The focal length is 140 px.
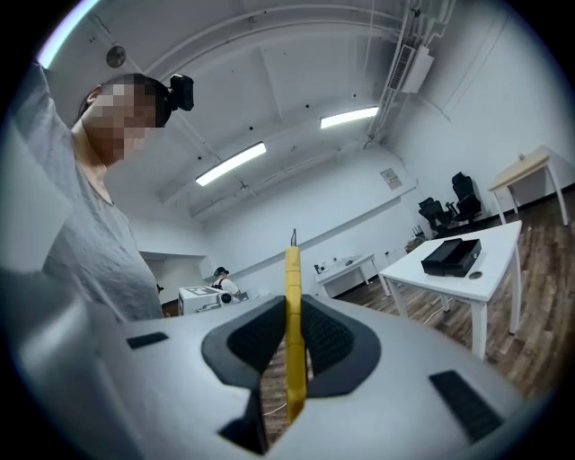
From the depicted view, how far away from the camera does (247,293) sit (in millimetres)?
2638

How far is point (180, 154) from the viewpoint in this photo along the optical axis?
5.508 feet

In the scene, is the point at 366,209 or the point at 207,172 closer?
the point at 207,172

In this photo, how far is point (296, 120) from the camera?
1975 mm

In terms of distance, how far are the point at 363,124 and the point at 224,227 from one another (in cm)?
423.2

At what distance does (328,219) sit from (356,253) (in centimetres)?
98.0

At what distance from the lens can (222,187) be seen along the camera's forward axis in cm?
279.9

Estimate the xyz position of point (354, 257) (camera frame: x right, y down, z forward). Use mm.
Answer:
(1117, 559, 2362)

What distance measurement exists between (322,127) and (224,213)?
2.898 m

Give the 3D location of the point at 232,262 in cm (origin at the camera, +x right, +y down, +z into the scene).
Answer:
(-147.7, 83.6, 295.8)

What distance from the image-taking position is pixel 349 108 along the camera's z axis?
207.4 cm

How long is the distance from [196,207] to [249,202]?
1358 mm

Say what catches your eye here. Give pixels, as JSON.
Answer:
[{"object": "yellow utility knife", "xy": [294, 322]}]

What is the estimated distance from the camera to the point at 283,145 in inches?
97.25

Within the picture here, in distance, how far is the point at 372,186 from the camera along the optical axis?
9.613ft

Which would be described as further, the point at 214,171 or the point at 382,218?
the point at 382,218

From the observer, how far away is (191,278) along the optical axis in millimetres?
2894
